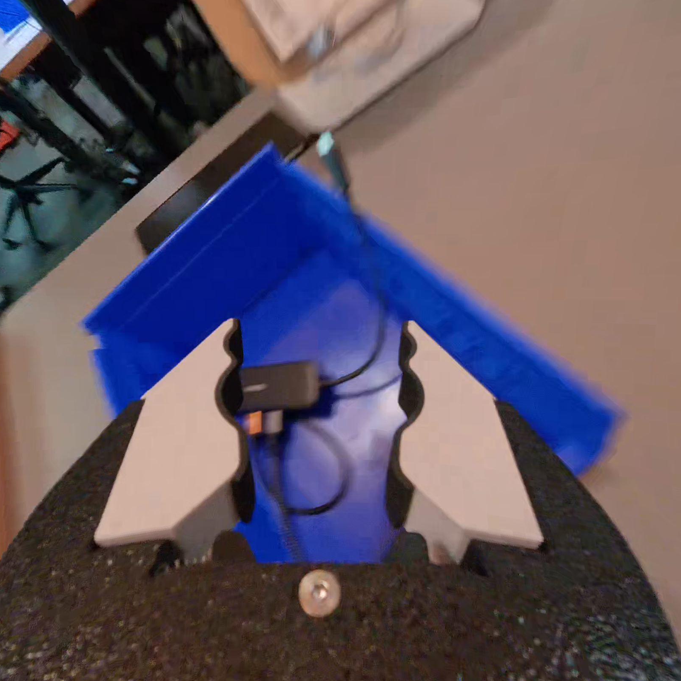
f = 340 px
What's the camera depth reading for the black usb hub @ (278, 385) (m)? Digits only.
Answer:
0.274
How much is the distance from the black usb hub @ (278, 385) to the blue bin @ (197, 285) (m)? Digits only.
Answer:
0.122
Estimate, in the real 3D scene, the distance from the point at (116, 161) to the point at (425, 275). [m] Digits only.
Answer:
2.203
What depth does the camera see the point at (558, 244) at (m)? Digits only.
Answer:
0.277
